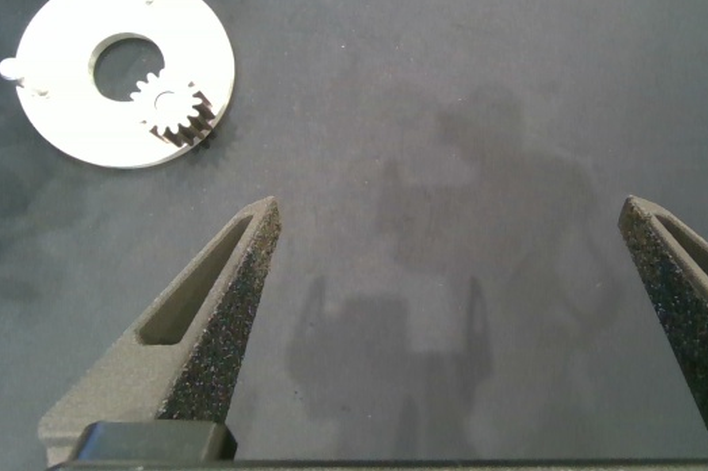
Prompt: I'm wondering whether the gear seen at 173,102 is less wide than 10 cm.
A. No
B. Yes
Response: B. Yes

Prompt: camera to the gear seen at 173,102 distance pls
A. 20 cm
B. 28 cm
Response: B. 28 cm

